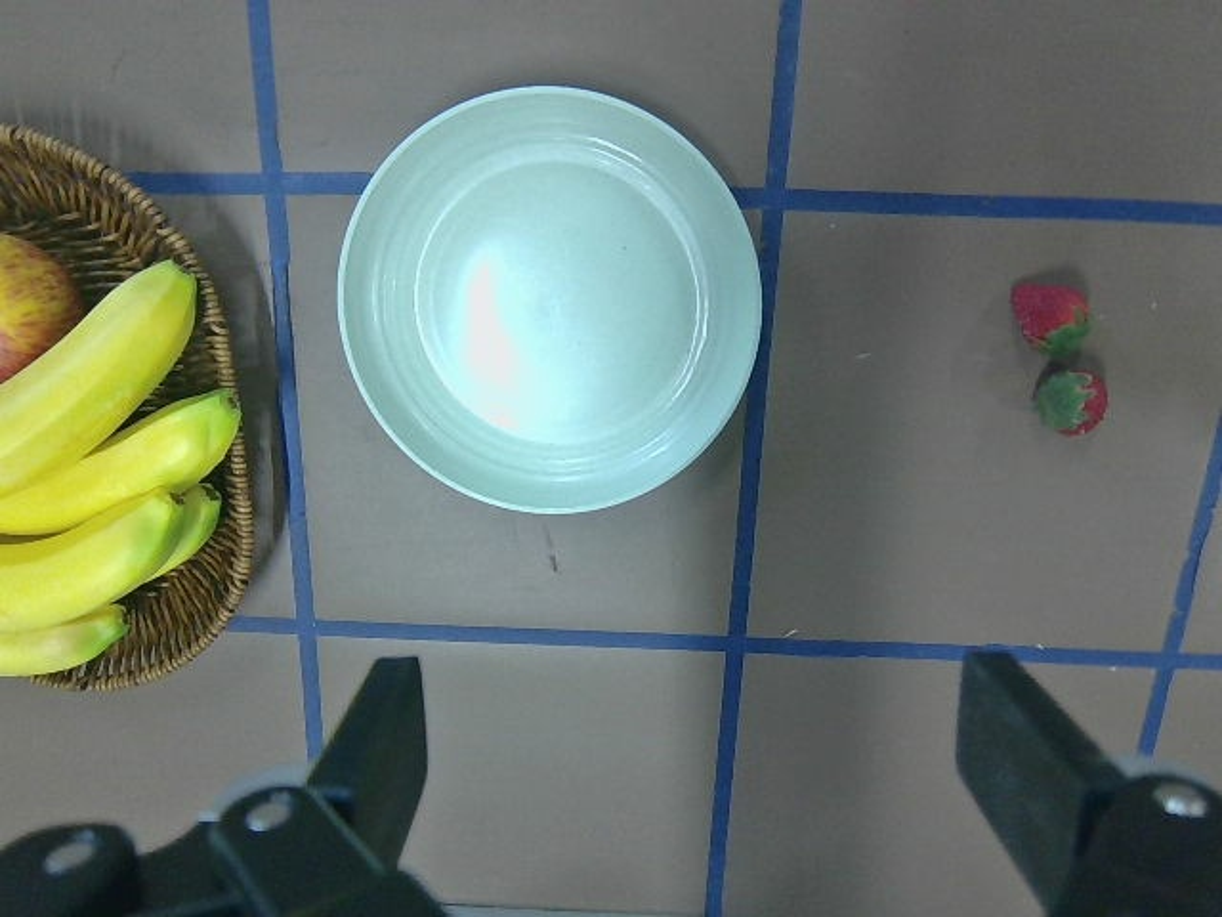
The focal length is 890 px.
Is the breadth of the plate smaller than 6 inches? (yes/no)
no
